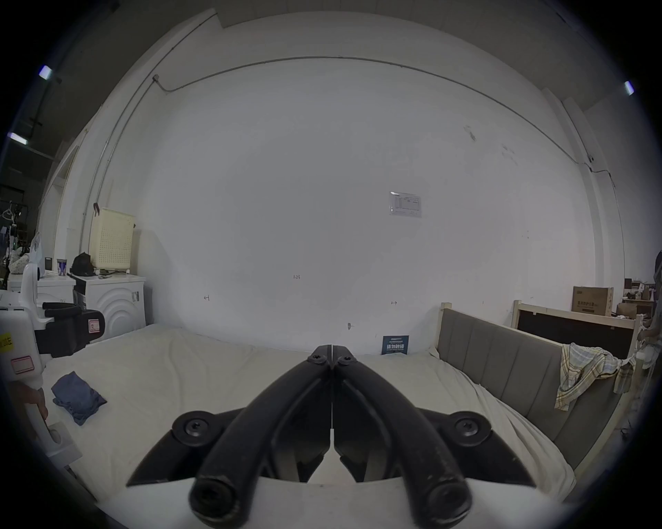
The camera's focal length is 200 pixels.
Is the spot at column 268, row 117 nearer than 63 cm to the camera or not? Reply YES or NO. NO
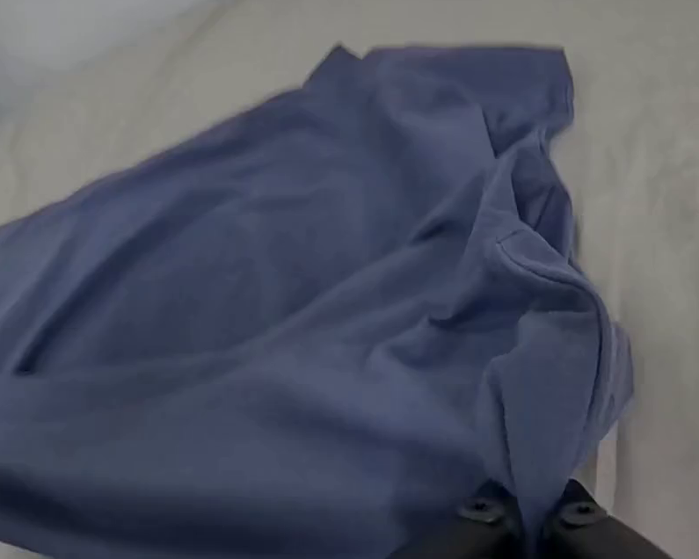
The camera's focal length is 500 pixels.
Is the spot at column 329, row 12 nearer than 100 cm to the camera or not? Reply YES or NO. YES
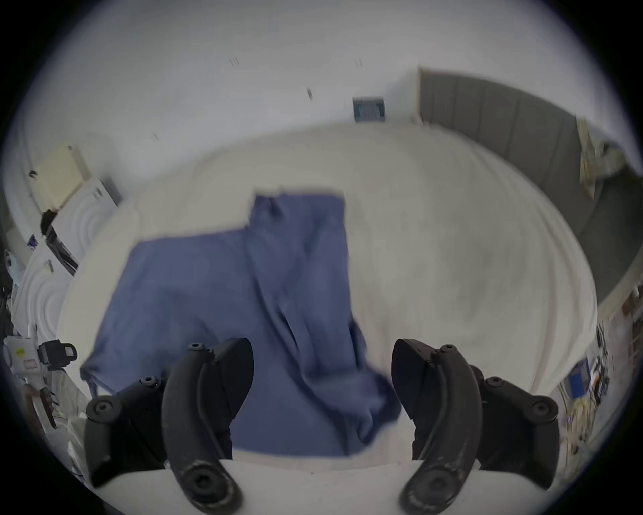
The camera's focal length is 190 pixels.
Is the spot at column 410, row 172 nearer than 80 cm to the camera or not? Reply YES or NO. YES
